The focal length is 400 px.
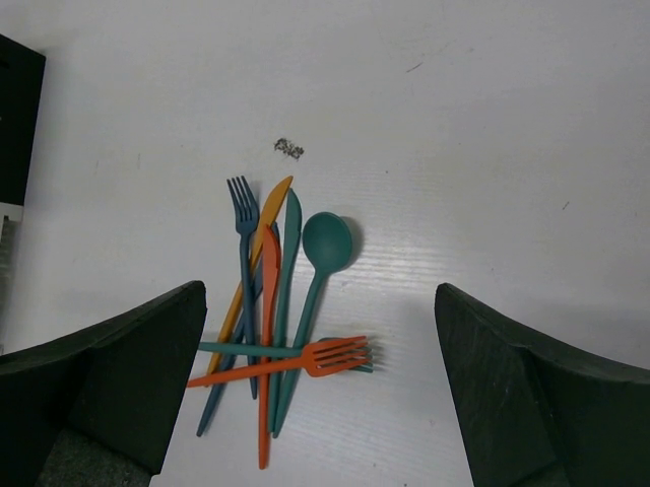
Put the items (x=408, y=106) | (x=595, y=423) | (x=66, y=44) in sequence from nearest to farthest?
(x=595, y=423), (x=408, y=106), (x=66, y=44)

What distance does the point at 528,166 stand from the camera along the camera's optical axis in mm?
252

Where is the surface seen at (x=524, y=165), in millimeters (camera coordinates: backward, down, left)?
(-253, -48, -122)

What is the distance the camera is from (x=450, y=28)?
283mm

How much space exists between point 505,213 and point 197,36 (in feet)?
1.09

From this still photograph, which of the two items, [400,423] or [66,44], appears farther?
[66,44]

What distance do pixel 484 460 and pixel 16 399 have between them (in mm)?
101

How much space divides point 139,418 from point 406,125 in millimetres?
249

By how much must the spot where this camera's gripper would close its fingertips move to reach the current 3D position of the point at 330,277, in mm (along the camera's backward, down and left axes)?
(-150, 9, -3)

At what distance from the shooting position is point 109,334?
0.09 metres

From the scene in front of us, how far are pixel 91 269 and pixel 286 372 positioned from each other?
0.25 meters

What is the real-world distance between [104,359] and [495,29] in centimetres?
29.7

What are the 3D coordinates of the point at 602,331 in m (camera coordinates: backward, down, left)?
(-0.226, 0.052, -0.154)

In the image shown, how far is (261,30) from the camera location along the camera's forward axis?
1.159ft

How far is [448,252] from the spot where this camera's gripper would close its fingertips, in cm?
14.4

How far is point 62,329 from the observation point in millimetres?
419

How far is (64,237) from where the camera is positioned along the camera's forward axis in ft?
1.43

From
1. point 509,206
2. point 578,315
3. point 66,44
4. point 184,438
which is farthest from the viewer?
point 66,44

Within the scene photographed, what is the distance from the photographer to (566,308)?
234 millimetres

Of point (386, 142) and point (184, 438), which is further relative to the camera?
point (184, 438)

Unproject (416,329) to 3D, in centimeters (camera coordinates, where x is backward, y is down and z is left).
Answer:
(-26.9, 6.0, -5.6)

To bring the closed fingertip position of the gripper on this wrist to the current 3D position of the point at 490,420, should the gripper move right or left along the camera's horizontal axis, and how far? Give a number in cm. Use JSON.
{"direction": "right", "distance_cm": 4.4}

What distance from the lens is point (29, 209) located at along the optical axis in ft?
1.53

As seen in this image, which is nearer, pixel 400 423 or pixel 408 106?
pixel 400 423

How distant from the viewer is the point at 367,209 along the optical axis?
0.29 metres

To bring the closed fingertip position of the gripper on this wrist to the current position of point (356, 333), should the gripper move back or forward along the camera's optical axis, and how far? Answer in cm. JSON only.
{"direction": "forward", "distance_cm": 13.7}

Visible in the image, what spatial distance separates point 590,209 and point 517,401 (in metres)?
0.20
